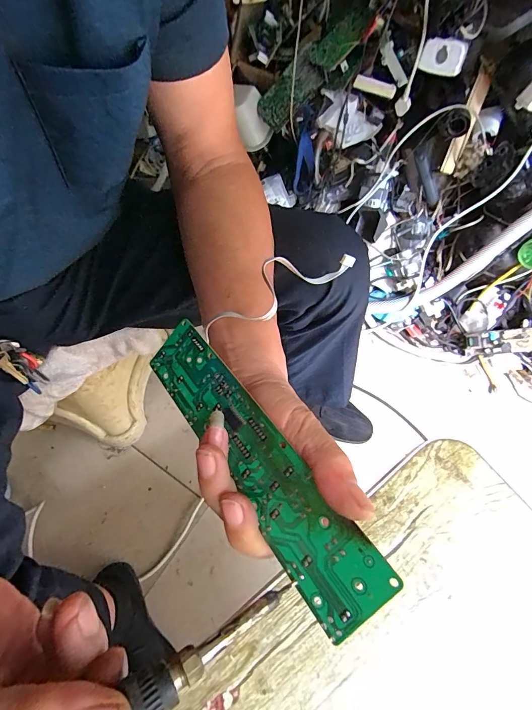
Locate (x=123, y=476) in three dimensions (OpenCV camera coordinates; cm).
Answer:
(-29.5, 25.1, 73.0)

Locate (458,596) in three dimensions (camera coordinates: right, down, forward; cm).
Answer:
(14.6, 18.3, 26.7)

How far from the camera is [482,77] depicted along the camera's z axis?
31.34 inches

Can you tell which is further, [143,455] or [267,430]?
[143,455]

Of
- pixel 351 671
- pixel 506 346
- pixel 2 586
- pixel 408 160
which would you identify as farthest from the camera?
pixel 408 160

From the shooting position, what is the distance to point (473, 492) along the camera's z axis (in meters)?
0.307

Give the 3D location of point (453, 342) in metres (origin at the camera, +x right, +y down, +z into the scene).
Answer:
(0.498, -0.034, 0.936)

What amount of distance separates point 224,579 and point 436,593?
0.488m

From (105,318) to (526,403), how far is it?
98.8cm

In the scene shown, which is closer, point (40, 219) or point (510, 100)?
point (40, 219)

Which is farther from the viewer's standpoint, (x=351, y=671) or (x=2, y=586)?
(x=351, y=671)

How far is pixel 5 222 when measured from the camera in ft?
0.897

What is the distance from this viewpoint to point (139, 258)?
0.424m

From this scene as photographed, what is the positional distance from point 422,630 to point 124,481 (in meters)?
0.623

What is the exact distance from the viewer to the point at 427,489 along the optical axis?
0.303 meters

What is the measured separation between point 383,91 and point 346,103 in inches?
3.24

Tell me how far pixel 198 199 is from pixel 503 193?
2.836 ft

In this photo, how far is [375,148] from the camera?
979 mm

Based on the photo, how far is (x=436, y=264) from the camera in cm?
100.2

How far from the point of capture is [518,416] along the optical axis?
0.892 metres

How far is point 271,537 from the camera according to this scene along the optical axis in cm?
19.3

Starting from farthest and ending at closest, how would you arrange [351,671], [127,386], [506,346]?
[506,346], [127,386], [351,671]

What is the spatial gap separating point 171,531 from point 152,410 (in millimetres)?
257
